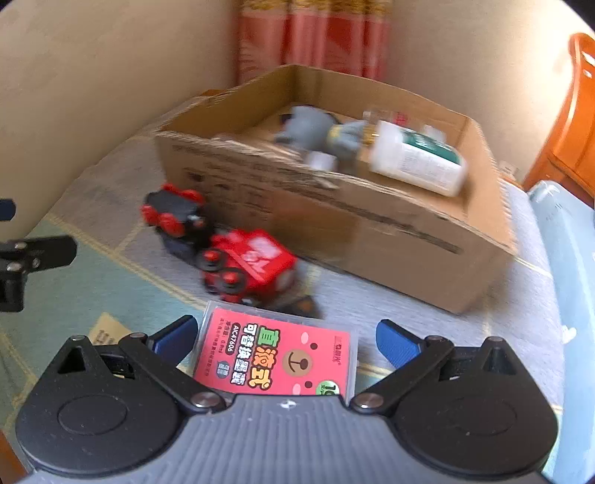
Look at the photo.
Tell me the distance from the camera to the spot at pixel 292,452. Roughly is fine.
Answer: About 4 centimetres
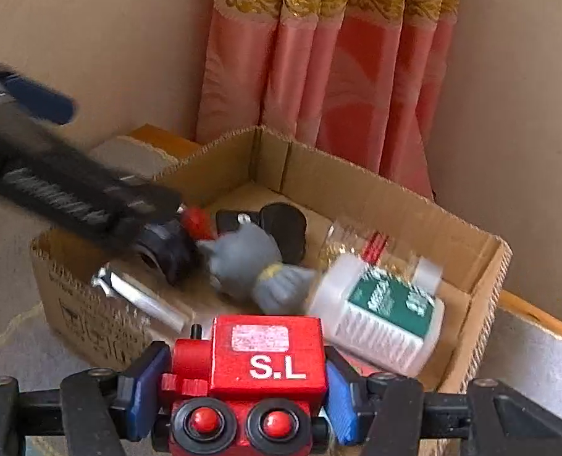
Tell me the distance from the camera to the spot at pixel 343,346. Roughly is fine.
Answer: About 29 centimetres
